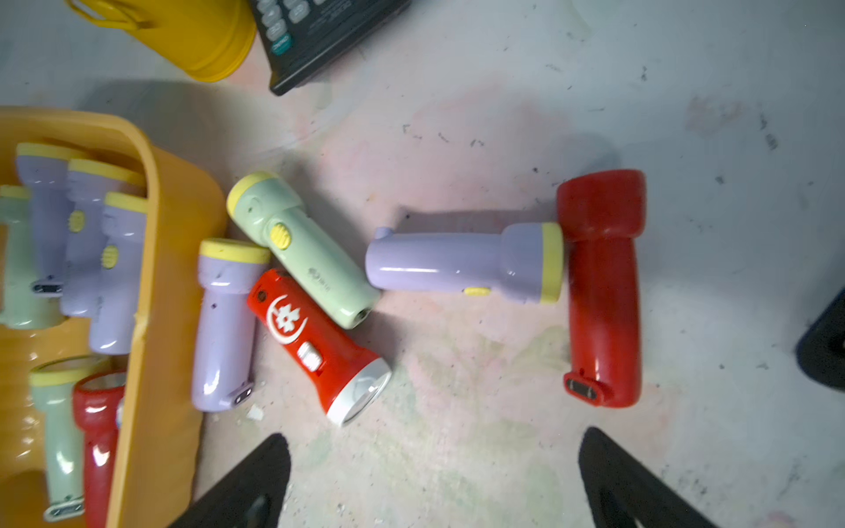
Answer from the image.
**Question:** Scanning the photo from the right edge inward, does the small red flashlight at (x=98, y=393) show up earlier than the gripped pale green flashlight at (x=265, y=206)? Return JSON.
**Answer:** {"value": "no"}

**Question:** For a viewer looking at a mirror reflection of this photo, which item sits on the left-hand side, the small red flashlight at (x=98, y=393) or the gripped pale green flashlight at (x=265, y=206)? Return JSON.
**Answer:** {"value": "the gripped pale green flashlight"}

